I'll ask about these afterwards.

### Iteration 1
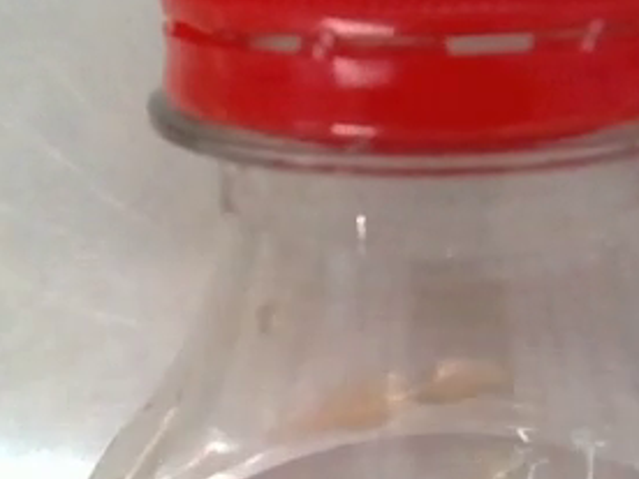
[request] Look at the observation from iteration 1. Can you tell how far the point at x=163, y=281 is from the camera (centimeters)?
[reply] 13.4 centimetres

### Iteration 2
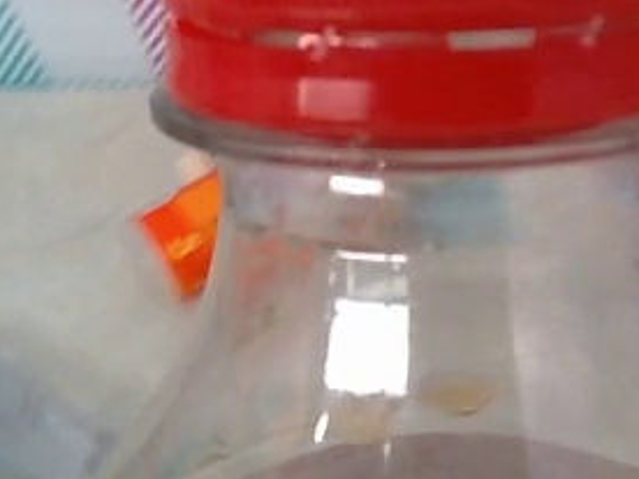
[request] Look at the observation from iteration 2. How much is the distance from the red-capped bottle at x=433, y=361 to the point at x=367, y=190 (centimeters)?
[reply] 1.3 centimetres

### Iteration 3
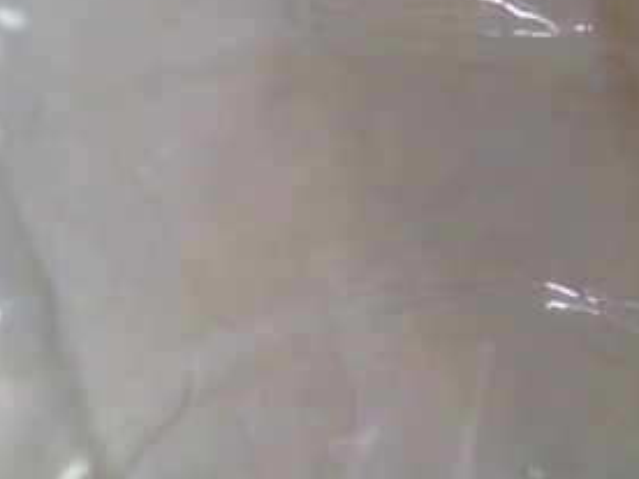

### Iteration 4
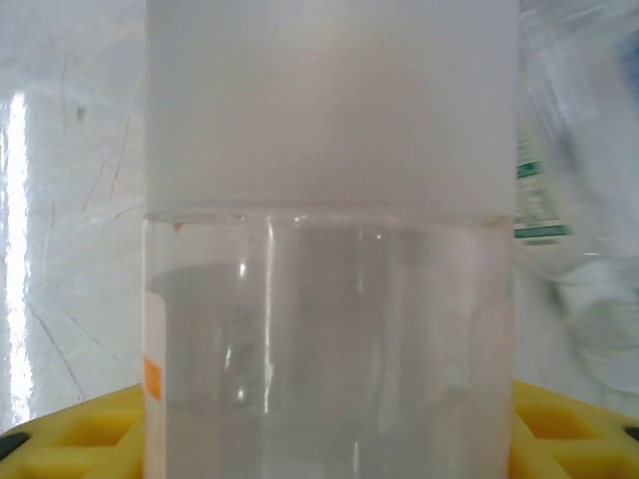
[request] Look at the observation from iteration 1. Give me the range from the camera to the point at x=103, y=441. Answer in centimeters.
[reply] 14.0 centimetres

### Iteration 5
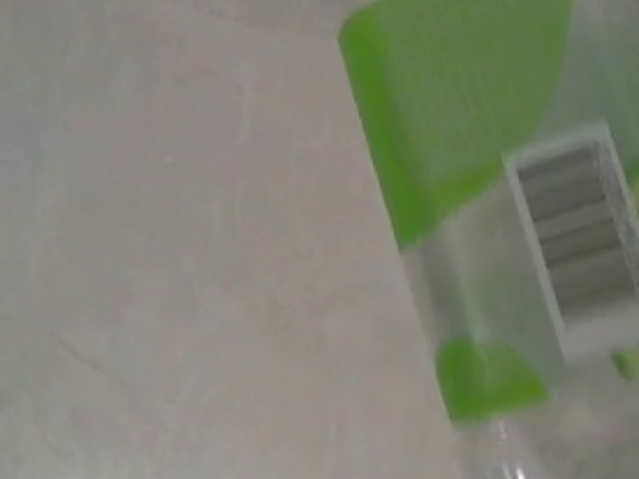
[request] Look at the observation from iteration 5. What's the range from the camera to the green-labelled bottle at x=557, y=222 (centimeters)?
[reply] 13.6 centimetres
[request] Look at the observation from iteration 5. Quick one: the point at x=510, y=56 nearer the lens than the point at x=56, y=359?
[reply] Yes
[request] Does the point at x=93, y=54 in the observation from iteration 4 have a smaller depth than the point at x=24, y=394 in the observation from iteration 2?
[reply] Yes
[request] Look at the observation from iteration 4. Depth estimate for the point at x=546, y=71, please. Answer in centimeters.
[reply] 20.4 centimetres
